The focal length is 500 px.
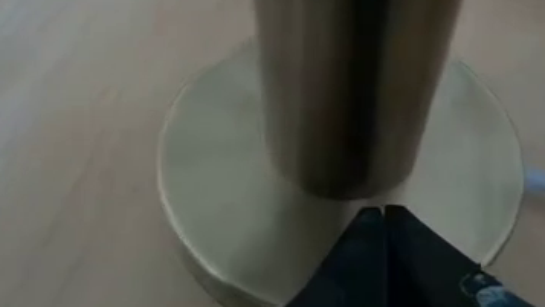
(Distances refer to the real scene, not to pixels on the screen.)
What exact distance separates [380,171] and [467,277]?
3.9 centimetres

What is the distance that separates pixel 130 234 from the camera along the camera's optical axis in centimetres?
14.3

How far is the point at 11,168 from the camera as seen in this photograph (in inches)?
6.27

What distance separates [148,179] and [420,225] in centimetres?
9.0

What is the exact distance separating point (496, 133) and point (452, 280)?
0.07m

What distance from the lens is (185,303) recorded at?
130mm

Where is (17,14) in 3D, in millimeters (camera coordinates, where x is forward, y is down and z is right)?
(207, -55, -99)

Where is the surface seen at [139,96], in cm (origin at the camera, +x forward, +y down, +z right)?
(17.6, -1.9, -4.5)

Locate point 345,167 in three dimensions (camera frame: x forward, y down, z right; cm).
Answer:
(10.4, 0.3, 1.6)

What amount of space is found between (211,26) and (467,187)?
4.84 inches

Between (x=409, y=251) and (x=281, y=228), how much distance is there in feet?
0.12

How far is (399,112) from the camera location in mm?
92

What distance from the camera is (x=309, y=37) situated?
0.08m

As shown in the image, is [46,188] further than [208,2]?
No

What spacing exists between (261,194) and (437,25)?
56 mm

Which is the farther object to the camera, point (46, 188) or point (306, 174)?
point (46, 188)

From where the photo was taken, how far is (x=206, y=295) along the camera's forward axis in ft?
0.43

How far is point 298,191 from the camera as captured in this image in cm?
11.5

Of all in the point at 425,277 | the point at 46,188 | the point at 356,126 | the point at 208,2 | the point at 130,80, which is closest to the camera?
the point at 425,277

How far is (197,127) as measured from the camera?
129mm

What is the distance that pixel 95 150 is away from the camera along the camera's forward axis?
0.16 m

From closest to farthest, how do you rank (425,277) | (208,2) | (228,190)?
(425,277)
(228,190)
(208,2)

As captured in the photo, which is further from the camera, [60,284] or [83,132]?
[83,132]
